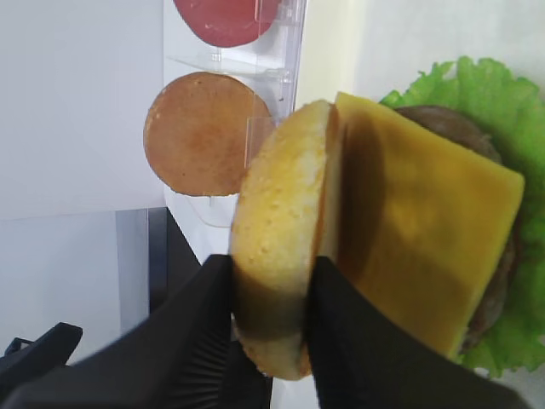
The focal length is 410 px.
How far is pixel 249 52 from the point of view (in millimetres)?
368

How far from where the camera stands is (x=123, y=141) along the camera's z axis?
0.72 meters

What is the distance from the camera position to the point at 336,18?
0.23 meters

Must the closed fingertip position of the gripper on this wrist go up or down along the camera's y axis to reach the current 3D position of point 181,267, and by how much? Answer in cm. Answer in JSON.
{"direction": "down", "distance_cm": 10.6}

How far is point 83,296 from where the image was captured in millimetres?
1281

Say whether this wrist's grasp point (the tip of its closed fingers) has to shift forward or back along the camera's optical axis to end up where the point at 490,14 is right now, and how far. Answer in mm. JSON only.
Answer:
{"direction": "forward", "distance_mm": 35}

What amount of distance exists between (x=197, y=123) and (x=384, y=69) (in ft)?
0.47

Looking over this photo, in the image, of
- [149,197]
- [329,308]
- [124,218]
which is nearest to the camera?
[329,308]

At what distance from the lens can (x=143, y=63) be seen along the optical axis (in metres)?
0.70

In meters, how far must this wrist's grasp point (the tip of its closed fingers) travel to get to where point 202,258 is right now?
0.45

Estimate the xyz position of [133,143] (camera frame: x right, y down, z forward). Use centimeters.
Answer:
(-24.8, -8.5, 73.2)

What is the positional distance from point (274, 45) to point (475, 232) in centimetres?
25.0

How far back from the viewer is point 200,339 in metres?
0.08

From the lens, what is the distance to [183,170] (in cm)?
30.6

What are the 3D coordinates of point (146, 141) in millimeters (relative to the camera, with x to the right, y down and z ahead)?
(-90, -36, 292)

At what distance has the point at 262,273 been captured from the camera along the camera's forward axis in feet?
0.35

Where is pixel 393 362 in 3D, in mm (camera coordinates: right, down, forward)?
(19, 27, 66)

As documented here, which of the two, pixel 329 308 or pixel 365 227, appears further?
pixel 365 227

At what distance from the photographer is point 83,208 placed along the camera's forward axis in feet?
2.41

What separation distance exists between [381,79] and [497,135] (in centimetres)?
8.7

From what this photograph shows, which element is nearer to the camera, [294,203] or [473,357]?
[294,203]

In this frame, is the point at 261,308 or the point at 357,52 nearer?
the point at 261,308

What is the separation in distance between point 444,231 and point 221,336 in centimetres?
6.8

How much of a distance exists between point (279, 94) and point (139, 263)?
0.73 metres

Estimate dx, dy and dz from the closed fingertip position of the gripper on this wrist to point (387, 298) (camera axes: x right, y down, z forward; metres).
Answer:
(0.036, 0.009, 0.011)

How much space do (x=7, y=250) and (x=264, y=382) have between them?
1019mm

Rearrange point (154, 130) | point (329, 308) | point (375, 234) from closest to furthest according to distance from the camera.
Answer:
point (329, 308) → point (375, 234) → point (154, 130)
